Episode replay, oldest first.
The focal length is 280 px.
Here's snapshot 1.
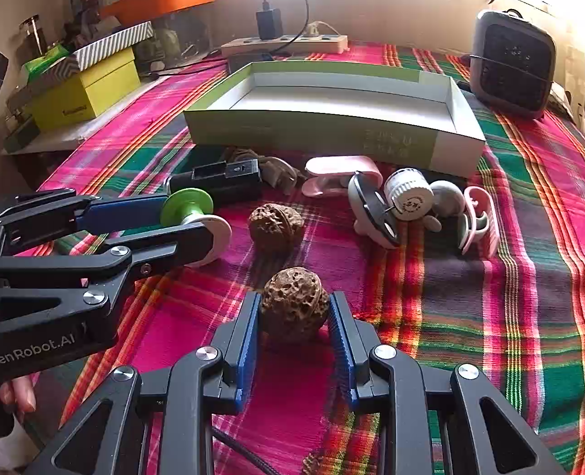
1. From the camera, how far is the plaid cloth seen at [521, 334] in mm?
It's roughly 103 millimetres from the lens.
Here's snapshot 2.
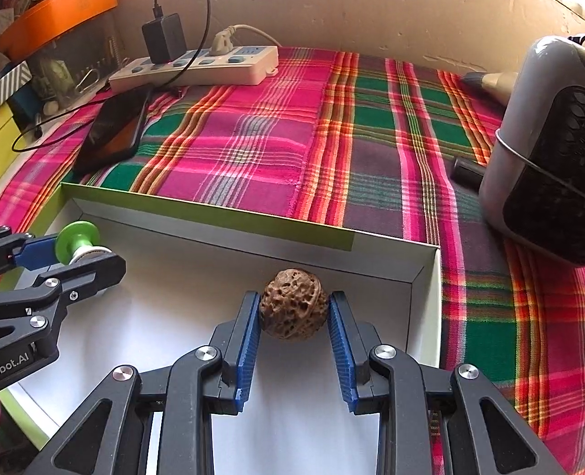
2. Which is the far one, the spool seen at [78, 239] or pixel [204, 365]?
The spool seen at [78, 239] is deeper.
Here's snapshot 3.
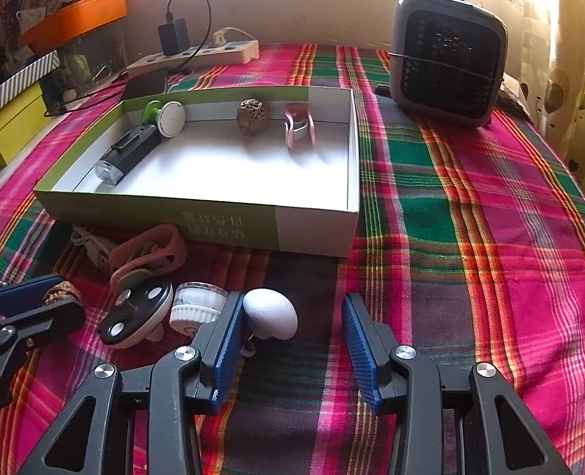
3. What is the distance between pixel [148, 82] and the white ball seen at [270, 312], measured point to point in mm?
It's about 417 millimetres.
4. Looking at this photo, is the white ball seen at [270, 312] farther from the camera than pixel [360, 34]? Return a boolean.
false
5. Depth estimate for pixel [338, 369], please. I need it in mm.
Close to 113 millimetres.
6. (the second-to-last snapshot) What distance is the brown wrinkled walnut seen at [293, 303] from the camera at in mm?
I'd estimate 106 millimetres.
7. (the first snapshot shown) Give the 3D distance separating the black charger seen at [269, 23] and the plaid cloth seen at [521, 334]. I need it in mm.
I get 598 millimetres.
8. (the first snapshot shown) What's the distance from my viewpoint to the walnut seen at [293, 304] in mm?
Its depth is about 106 millimetres.
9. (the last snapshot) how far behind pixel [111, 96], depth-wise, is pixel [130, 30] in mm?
Just about 92 millimetres.
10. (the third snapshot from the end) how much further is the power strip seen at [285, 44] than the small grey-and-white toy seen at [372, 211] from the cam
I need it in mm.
The power strip seen at [285, 44] is 311 millimetres farther back.
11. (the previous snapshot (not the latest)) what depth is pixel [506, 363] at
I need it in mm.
I'd estimate 105 millimetres.
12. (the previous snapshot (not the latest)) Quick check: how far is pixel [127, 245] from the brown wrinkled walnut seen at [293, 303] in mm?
About 119 millimetres, straight-line.
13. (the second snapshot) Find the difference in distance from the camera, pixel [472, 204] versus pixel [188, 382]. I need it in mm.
That's about 99 millimetres.
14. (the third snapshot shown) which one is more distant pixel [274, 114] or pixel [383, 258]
Pixel [274, 114], by depth.
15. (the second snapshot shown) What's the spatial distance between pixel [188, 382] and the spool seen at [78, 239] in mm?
Estimated: 125 millimetres.
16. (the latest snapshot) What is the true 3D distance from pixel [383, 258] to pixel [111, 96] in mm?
Best guess: 478 millimetres.
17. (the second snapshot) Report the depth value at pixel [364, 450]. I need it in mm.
About 91 millimetres from the camera.
